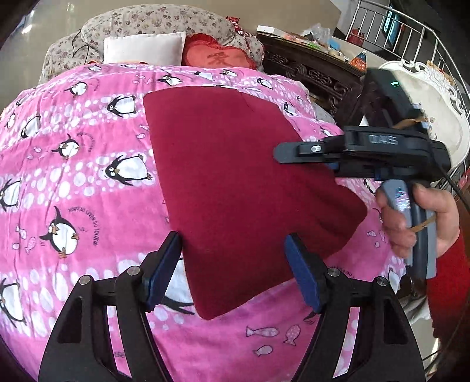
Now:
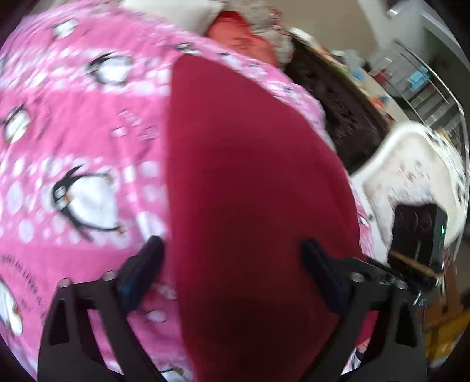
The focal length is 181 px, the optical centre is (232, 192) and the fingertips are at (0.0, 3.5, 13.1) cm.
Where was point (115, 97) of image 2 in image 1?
[133, 119]
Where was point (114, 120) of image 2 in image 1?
[136, 130]
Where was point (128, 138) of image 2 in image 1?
[146, 138]
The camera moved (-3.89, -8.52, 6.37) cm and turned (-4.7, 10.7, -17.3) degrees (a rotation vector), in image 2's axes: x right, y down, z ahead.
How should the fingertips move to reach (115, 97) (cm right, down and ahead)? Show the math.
In image 1: (133, 119)
Lens distortion: too large to triangulate
Depth ≈ 12.7 cm
Right of the camera ≈ -11.0 cm
Down from the camera ≈ -9.0 cm
From the fingertips = (right, down, depth) − fingertips = (-11.0, -9.0, 12.7) − (0.0, 3.5, 13.1) = (-11.0, -12.5, -0.4) cm
Would the fingertips close on that exact spot? no
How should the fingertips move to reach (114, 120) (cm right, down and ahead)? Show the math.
In image 1: (136, 130)
Lens distortion: too large to triangulate
Depth ≈ 12.2 cm
Right of the camera ≈ -10.2 cm
Down from the camera ≈ -6.2 cm
From the fingertips = (right, down, depth) − fingertips = (-10.2, -6.2, 12.2) − (0.0, 3.5, 13.1) = (-10.2, -9.7, -0.9) cm
Would the fingertips close on that exact spot? no
